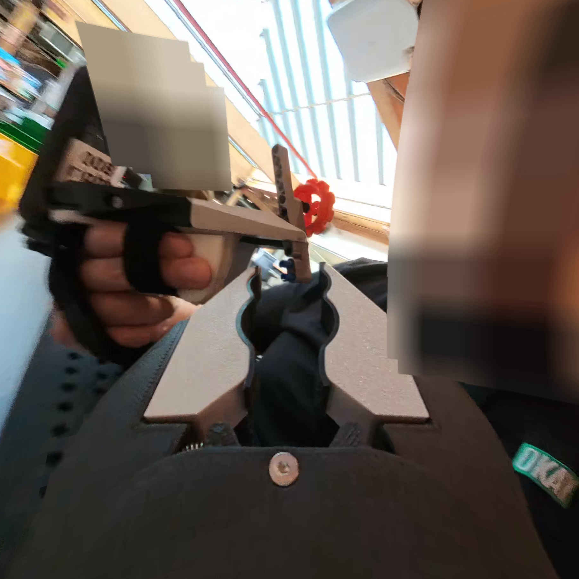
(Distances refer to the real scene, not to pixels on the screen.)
A straight line from the spot at (x=248, y=265) to the spot at (x=112, y=330) would be 10.0 cm long.
Between the spot at (x=248, y=265) and the spot at (x=308, y=297), the one that comes first in depth is the spot at (x=248, y=265).
The segment joining the spot at (x=358, y=57) and the spot at (x=95, y=235) has a length of 253.0 cm.
The extra depth of the spot at (x=358, y=57) over the spot at (x=112, y=330) is 173.8 cm.
Measured point to point, the spot at (x=308, y=297) and the spot at (x=571, y=526) are 31.7 cm apart.
The spot at (x=95, y=235) sits 14.8 cm from the camera.
Relative to the camera, the spot at (x=571, y=526) sits at a depth of 17.7 cm.
